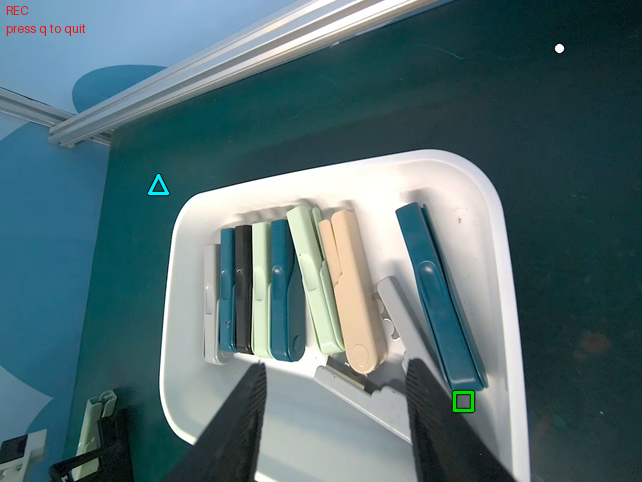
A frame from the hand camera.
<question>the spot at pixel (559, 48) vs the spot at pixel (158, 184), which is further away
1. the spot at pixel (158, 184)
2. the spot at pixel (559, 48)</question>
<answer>1</answer>
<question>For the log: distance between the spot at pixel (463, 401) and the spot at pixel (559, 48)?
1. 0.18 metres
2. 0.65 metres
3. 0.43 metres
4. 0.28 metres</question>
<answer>4</answer>
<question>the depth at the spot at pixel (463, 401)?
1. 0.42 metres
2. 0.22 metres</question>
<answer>2</answer>
